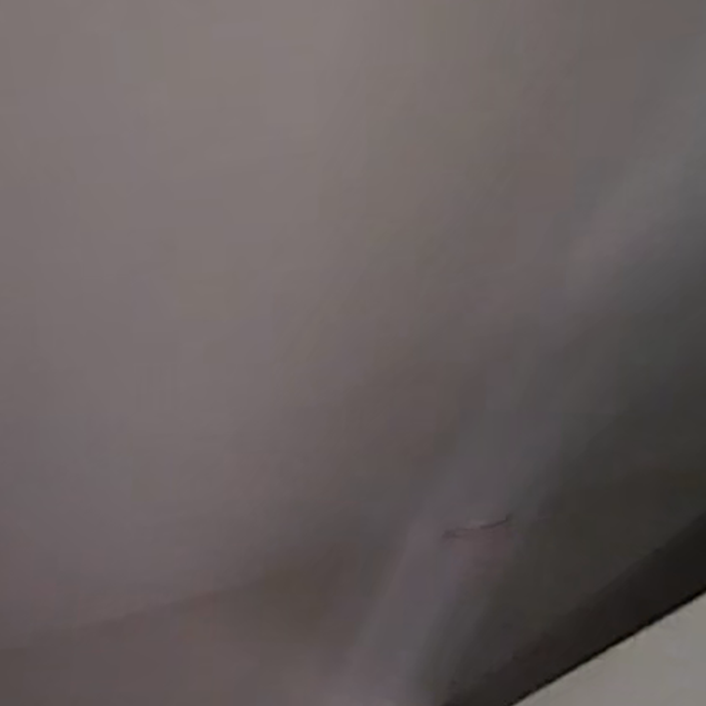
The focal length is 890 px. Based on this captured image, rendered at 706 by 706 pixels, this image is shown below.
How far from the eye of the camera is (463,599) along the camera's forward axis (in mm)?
1106

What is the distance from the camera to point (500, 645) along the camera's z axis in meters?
1.103

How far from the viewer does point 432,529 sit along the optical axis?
42.40 inches

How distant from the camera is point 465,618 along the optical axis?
109.9 cm

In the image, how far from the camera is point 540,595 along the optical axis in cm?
110.9

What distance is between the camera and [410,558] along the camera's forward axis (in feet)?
3.500
